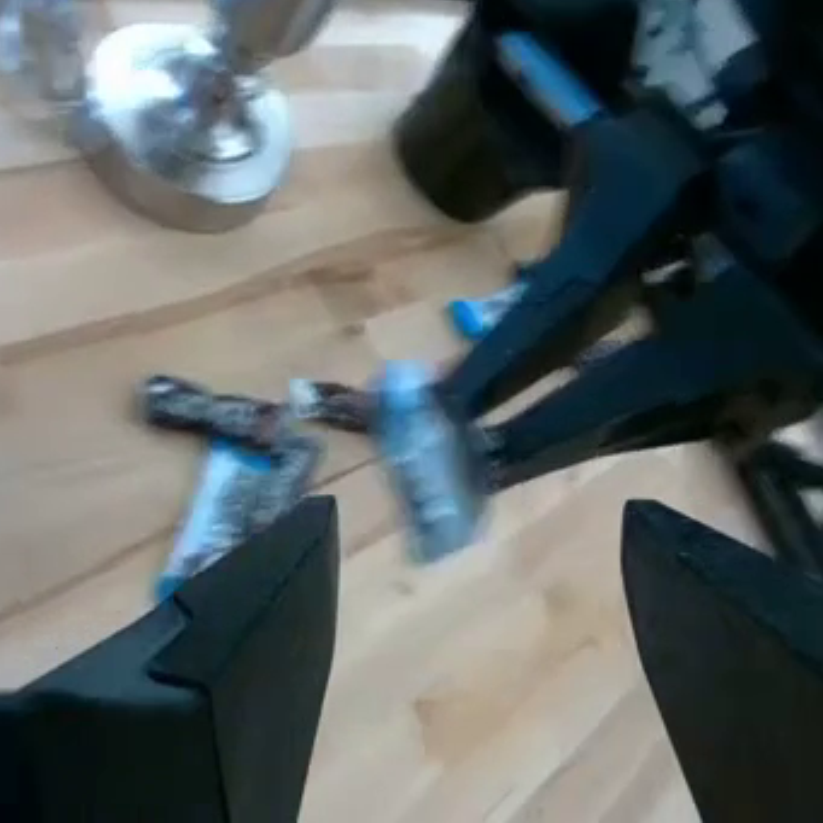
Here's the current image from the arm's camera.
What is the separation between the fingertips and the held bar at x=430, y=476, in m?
Estimated at 0.014 meters.
